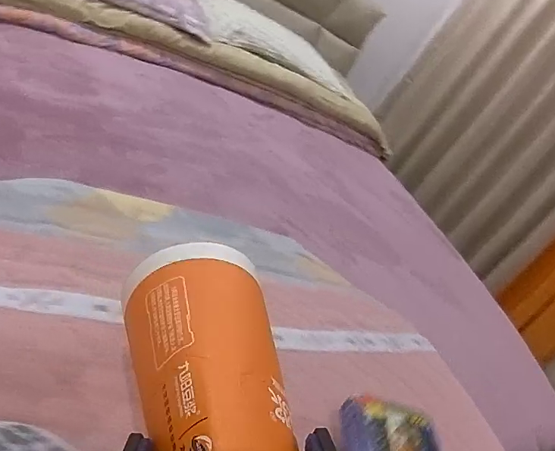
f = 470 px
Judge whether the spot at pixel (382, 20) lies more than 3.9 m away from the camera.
No.
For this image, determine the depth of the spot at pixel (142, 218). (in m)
Roughly 0.308 m.
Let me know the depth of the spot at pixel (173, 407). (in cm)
Roughly 10.2 cm.
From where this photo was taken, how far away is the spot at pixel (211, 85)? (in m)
Roughly 1.486 m.
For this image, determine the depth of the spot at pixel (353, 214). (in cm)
Roughly 121.0 cm.
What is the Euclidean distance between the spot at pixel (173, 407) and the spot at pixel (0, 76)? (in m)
Roughly 0.944 m.
